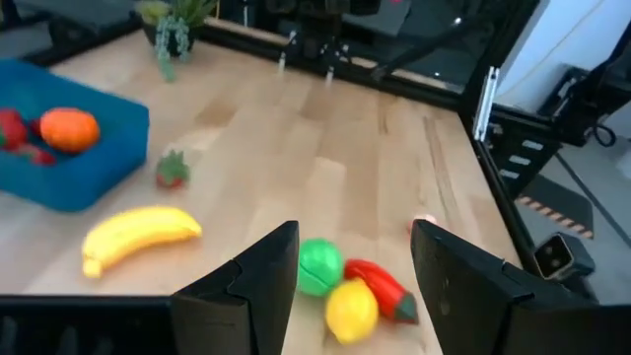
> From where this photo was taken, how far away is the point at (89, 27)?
55.9 centimeters
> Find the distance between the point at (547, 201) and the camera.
204.3 centimeters
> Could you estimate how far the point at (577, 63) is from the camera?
276.9 centimeters
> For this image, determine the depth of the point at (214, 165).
39.9 centimeters
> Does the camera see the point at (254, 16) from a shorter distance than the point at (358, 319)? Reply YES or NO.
NO
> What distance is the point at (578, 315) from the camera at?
4.0 centimeters
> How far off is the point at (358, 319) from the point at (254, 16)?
96.2 centimeters
